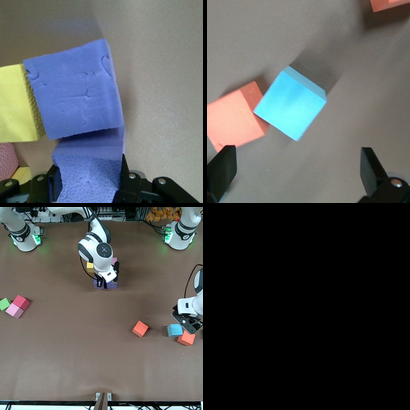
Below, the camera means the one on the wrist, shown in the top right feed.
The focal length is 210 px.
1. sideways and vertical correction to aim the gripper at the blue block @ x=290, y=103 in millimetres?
Adjust 14 mm left and 26 mm up.
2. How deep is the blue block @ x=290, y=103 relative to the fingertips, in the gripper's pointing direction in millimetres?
I'd say 78 mm.
